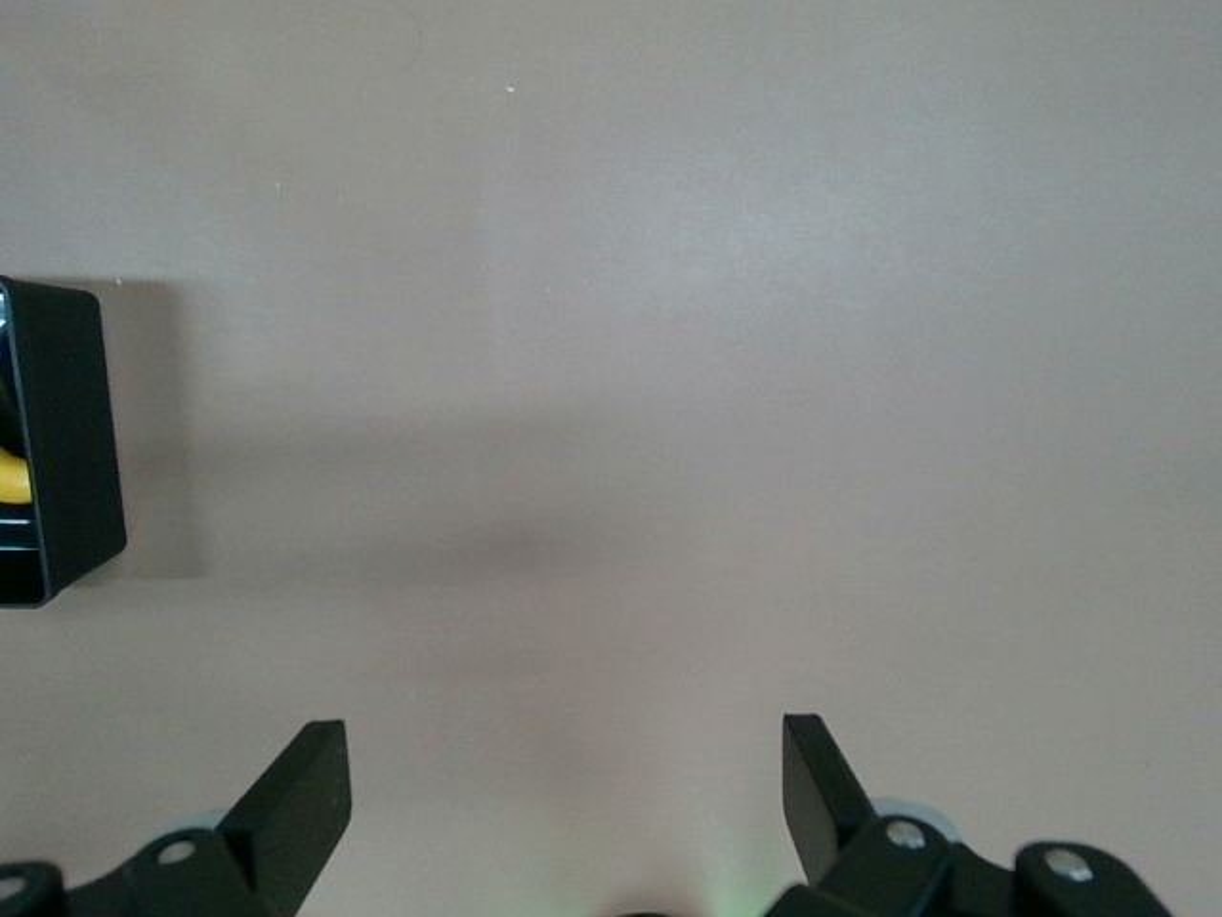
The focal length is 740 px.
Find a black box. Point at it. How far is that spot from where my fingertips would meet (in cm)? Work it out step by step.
Where the fingertips would meet: at (567, 730), depth ≈ 16.4 cm
Black box: at (58, 425), depth ≈ 53.9 cm
Ahead = object depth - fingertip depth = 53.9 - 16.4 = 37.5 cm
Right of the fingertips ≈ -40.0 cm
Down from the fingertips ≈ -8.7 cm
Distance = √(ahead² + right² + down²) = √(37.5² + (-40.0)² + (-8.7)²) = 55.5 cm
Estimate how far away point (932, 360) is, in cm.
59.7
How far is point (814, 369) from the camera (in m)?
0.601
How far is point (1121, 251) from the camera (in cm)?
57.6
